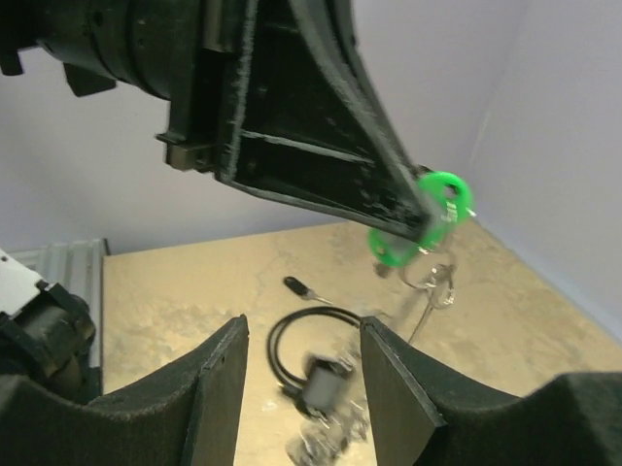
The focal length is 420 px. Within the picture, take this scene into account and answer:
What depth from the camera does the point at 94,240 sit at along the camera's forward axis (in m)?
0.705

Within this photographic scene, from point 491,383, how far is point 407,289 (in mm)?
191

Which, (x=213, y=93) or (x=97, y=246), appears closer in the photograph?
(x=213, y=93)

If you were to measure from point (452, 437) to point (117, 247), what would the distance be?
0.760 m

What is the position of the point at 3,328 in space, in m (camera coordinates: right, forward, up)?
(-0.269, 0.363, -0.084)

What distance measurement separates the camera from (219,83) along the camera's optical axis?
16.3 cm

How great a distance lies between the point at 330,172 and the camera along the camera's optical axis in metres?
0.165

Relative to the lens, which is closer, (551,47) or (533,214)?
(551,47)

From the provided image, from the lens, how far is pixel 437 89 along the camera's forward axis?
78.2 cm

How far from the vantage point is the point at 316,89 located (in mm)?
157

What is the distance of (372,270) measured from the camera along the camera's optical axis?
718 mm

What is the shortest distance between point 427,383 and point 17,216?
2.408ft

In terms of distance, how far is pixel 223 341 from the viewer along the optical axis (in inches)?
4.46

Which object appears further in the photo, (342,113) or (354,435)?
(354,435)

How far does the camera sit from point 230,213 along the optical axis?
30.22 inches

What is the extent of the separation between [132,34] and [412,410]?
0.572ft

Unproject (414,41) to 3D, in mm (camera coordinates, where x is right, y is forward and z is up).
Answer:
(174, 711, 323)

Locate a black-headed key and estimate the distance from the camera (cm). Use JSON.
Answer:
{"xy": [294, 285], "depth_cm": 66.0}
